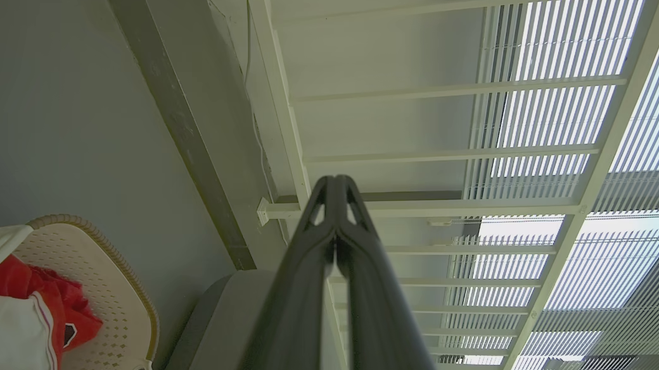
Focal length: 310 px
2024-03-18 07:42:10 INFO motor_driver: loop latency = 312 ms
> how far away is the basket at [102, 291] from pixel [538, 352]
2006 millimetres.
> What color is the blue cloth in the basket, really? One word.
Red
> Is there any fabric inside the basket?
Yes, there is fabric inside the basket.
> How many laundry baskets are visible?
Just one
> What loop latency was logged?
The logged loop latency was 312 ms.
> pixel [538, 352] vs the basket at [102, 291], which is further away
Pixel [538, 352].
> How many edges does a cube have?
Twelve edges
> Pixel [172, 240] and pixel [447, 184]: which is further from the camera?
Pixel [447, 184].
